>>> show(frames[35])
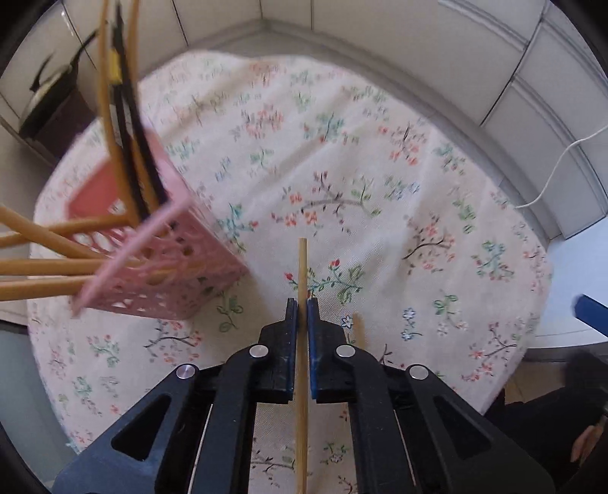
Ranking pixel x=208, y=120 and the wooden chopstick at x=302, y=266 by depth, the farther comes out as pixel x=208, y=120.
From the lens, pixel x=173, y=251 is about 0.09m away.
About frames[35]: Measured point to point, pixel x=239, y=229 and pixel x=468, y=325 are 0.20m apart.
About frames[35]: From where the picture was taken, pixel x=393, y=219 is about 0.17m away.
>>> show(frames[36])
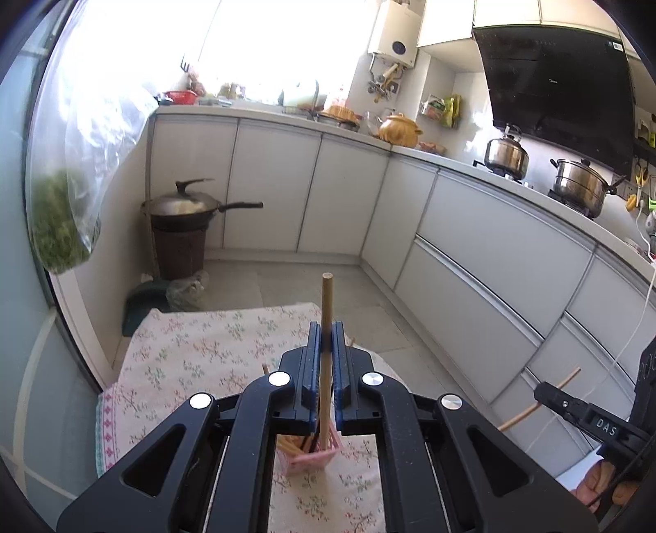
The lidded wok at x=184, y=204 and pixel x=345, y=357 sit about 0.92m from each other.
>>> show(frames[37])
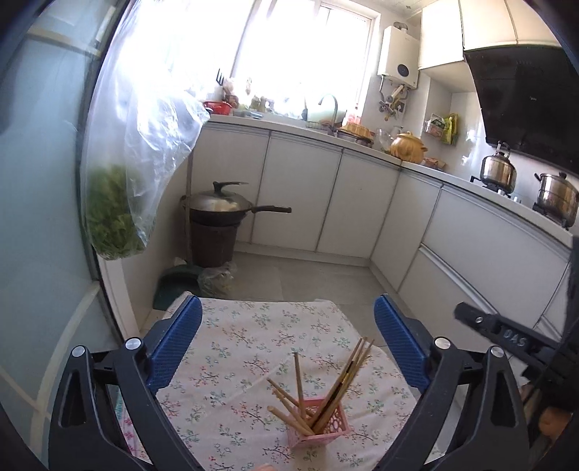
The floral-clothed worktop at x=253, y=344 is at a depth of 0.46m.
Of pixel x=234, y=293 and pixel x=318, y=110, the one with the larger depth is pixel x=318, y=110.
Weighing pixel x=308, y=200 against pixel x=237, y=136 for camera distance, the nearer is pixel x=237, y=136.
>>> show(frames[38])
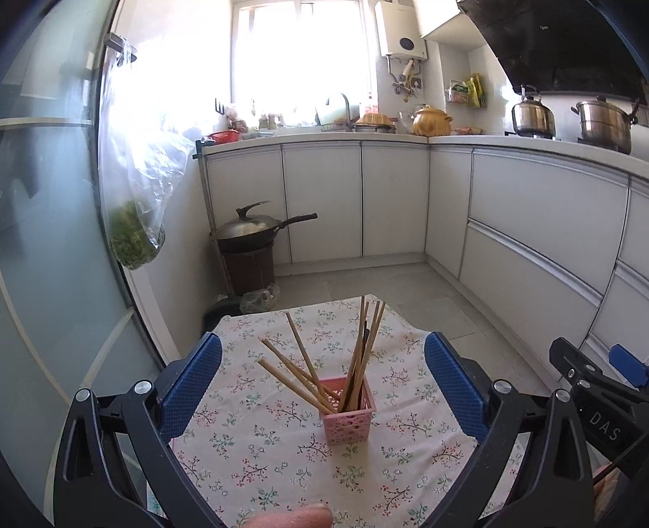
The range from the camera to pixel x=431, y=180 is 1.25m.
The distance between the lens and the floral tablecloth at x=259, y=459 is 0.30m.
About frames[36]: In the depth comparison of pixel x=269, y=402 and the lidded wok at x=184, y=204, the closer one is pixel x=269, y=402.
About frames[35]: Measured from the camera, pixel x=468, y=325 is 0.15m away.
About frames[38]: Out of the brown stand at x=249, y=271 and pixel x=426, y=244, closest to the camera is the brown stand at x=249, y=271.
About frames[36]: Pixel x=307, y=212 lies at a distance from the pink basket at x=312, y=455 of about 1.16m.
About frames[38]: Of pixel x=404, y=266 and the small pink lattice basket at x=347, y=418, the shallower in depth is the small pink lattice basket at x=347, y=418.
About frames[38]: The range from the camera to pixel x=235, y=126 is 1.50m.
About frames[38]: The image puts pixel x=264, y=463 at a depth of 0.29m.
